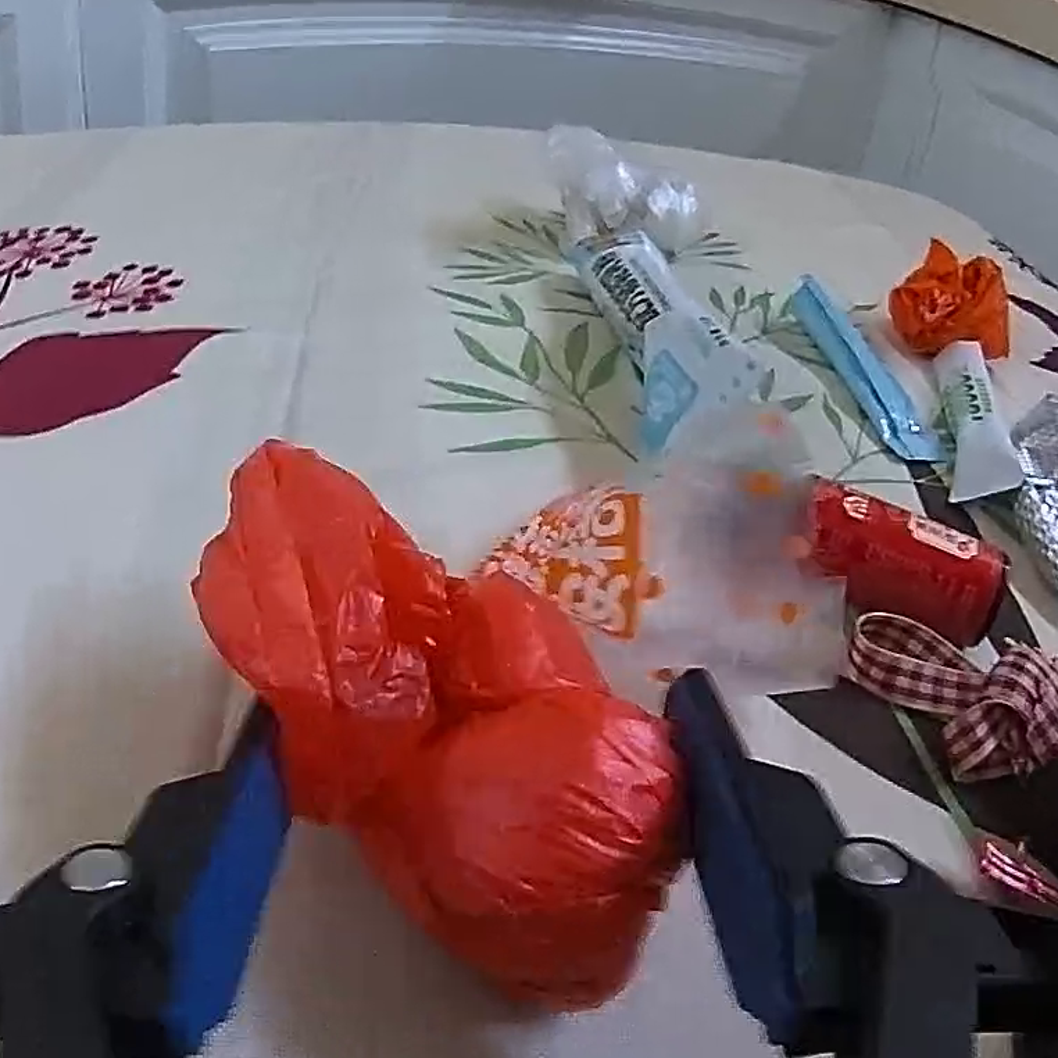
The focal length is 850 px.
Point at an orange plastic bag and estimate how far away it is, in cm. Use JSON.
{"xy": [450, 721], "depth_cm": 11.1}
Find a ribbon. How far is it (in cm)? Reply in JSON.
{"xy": [1028, 714], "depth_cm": 13.8}
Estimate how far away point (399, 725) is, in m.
0.106
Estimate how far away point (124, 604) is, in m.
0.162
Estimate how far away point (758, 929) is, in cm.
7.6
